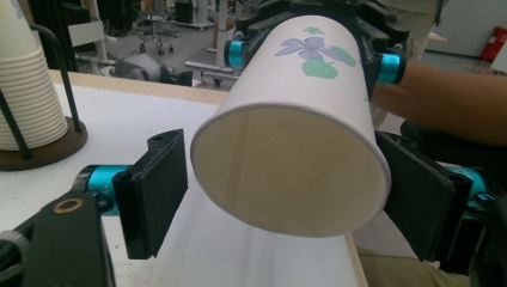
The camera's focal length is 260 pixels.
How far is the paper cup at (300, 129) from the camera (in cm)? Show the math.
True size ≈ 6.5 cm
Opposite edges: (192, 157), (370, 112)
Size in pixels = √((370 - 192)² + (157 - 112)²) = 184 px
Distance from the camera = focal length · true size / size in pixels = 260 · 6.5 / 184 = 9.2 cm
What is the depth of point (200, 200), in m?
0.266
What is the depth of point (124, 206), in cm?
7.4
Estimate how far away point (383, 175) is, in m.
0.081
